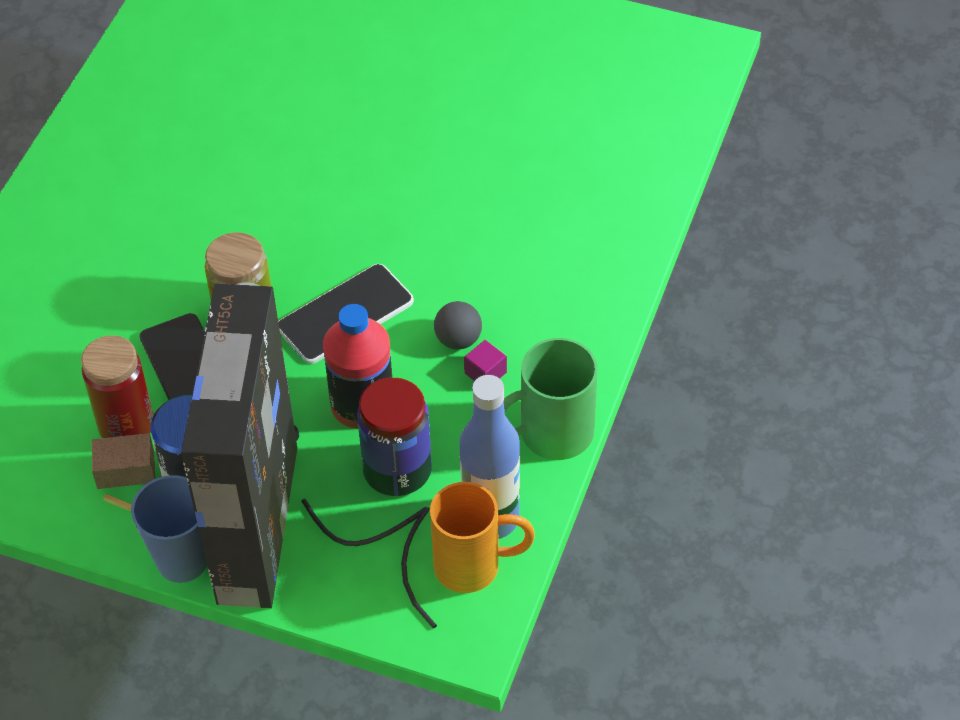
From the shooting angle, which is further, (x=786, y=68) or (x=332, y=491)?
(x=786, y=68)

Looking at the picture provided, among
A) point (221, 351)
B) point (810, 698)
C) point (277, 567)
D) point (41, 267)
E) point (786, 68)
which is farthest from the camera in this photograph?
point (786, 68)

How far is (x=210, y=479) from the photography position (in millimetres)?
1929

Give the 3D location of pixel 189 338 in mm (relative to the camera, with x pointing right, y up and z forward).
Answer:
(-324, 24, 2315)

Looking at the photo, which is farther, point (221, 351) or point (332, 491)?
point (332, 491)

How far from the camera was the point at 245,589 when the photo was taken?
209.0 cm

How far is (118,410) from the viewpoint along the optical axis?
2178mm

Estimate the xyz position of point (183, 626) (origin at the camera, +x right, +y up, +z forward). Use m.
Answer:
(-0.410, -0.369, 2.870)

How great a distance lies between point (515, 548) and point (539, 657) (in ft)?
2.456

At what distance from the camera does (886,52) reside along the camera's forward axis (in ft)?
11.505

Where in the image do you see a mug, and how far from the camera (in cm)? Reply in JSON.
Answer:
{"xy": [557, 416], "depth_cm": 215.5}

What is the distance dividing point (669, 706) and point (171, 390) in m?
0.896

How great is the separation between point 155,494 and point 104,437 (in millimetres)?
159

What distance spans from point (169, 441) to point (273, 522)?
135mm

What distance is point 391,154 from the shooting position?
248.5 centimetres

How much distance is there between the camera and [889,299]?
3.193 metres

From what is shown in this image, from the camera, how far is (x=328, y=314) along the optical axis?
7.650 ft

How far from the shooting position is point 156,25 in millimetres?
2621
